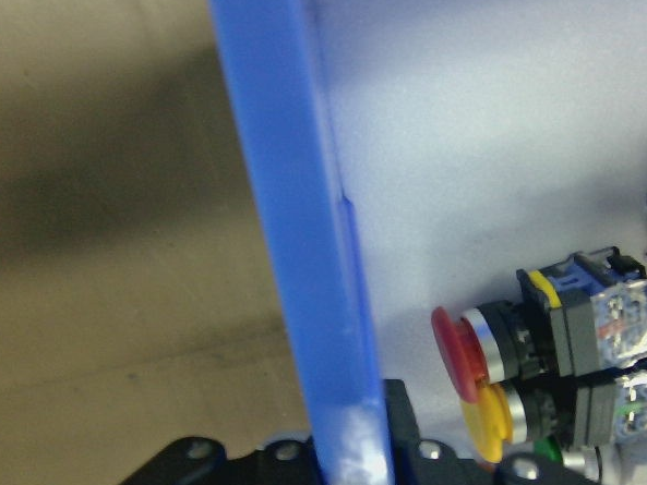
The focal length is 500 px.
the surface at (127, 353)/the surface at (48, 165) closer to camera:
The surface at (48, 165).
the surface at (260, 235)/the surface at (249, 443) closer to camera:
The surface at (260, 235).
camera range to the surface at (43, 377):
33.0 centimeters.
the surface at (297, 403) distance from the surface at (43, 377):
16.9 centimeters.
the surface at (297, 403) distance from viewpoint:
34.5 centimeters.
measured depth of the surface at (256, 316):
31.9 centimeters.
